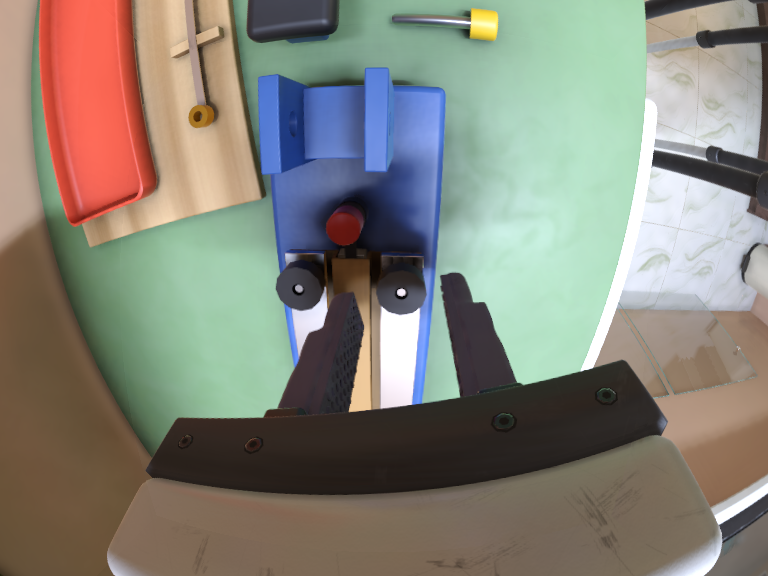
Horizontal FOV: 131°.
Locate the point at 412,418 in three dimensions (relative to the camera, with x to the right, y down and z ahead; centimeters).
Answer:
(0.5, 2.5, 6.1)

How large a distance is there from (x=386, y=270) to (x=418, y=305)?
0.077ft

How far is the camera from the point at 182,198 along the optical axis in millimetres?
209

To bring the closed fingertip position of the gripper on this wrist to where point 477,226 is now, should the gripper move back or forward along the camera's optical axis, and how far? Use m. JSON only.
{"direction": "forward", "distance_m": 0.067}

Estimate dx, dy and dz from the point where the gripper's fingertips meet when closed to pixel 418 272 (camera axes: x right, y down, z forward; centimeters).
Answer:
(0.9, -1.4, 1.3)

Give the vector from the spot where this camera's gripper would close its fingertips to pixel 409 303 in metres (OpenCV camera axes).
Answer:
(0.005, 0.001, 0.014)

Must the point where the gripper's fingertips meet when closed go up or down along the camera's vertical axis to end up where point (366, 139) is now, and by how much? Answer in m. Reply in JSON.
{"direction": "up", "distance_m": 0.050}

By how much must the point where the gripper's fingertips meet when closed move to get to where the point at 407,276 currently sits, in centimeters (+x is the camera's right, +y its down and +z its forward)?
(0.4, -1.2, 0.8)

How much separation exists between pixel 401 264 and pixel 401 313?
0.025 metres

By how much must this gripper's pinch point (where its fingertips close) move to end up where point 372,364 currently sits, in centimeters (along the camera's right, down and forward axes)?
(-1.5, 4.3, 5.9)

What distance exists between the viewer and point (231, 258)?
0.239m

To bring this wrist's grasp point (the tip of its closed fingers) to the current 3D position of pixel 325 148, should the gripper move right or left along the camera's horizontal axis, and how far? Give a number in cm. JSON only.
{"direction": "left", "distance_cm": 3.0}

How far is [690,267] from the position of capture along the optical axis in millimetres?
1098

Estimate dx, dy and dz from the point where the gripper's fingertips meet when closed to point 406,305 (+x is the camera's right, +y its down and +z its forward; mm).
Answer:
(4, 2, 15)

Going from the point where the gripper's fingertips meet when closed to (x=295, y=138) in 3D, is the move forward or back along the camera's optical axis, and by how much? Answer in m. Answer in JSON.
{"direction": "back", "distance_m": 0.045}

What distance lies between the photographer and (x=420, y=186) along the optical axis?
161 millimetres

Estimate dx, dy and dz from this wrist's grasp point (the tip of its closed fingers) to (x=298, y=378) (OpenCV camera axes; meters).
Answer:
(-0.034, 0.022, -0.052)

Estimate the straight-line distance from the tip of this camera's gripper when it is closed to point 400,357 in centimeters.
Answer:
6.1

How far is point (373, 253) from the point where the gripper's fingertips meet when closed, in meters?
0.037

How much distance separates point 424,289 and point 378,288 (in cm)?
2.2
